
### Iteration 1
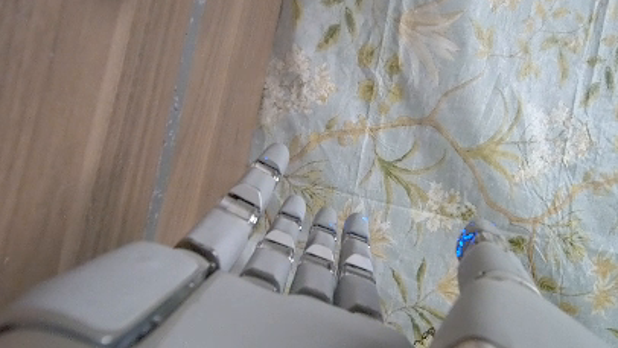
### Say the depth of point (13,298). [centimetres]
15.6 centimetres


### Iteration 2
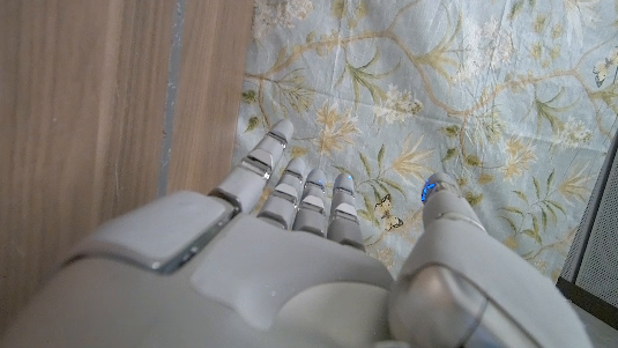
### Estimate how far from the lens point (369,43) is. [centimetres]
50.2 centimetres

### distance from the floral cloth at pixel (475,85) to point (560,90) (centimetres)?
21.1 centimetres


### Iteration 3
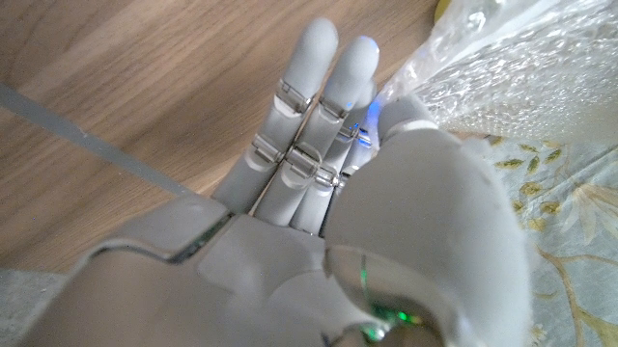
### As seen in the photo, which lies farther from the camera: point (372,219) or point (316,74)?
point (316,74)

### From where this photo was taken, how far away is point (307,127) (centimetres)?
9.6 centimetres

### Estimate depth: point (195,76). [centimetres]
20.1 centimetres

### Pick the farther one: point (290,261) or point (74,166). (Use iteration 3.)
point (74,166)

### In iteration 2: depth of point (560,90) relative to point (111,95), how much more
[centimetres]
33.4 centimetres

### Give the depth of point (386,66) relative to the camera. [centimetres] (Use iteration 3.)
26.6 centimetres

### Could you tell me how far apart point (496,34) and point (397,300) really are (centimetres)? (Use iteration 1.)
41.2 centimetres

